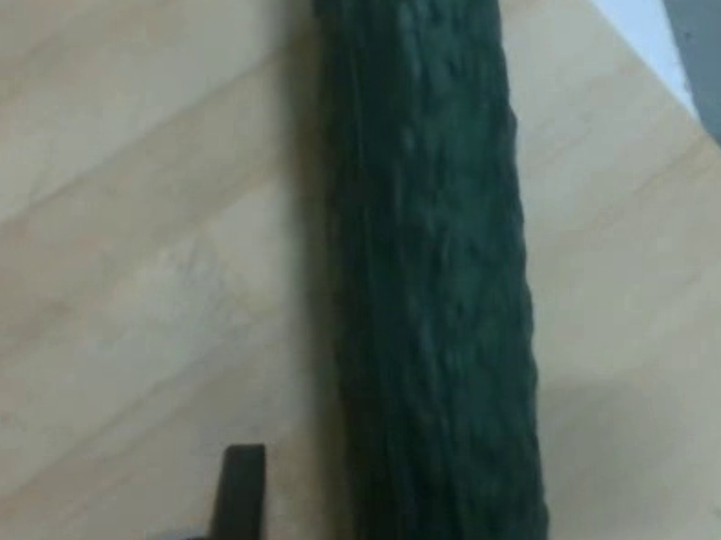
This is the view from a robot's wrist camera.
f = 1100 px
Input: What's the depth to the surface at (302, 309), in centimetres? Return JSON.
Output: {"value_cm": 22.7}
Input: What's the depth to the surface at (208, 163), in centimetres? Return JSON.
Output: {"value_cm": 23.0}
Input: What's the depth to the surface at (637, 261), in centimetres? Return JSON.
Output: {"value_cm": 23.6}
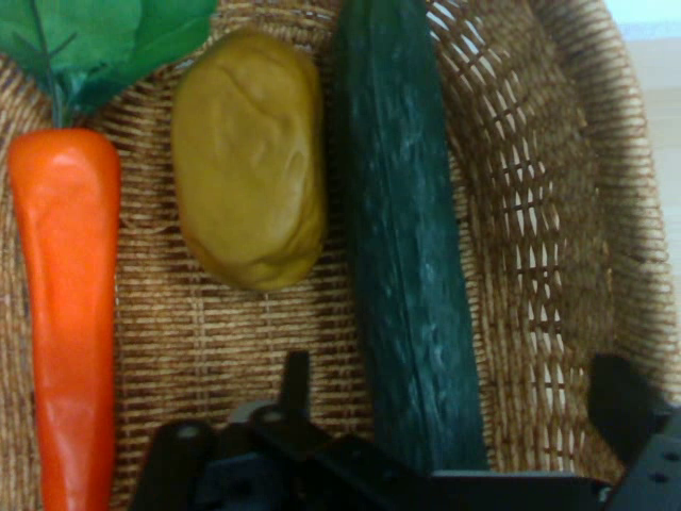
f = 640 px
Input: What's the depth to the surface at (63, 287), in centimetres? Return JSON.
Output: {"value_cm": 23.6}
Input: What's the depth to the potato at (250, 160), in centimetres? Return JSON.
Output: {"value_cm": 22.1}
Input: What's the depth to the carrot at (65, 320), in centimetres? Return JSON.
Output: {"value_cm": 23.6}
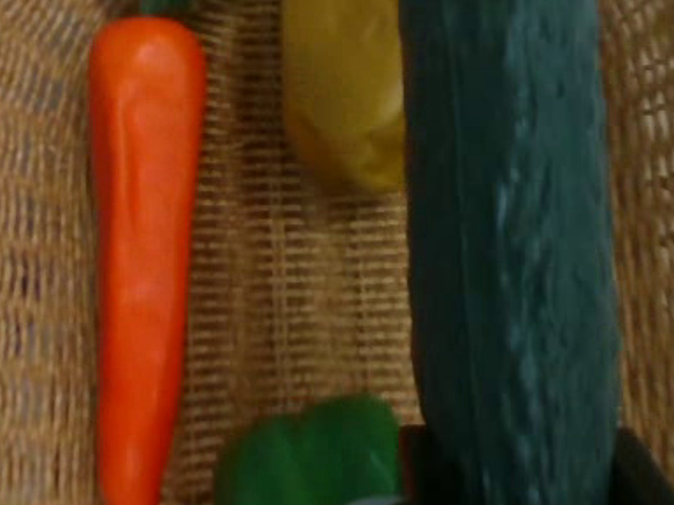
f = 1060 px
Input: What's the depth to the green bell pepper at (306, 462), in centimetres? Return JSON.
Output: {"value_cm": 30.2}
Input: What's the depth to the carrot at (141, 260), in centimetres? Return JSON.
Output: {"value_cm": 34.8}
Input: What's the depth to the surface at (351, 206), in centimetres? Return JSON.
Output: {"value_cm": 37.0}
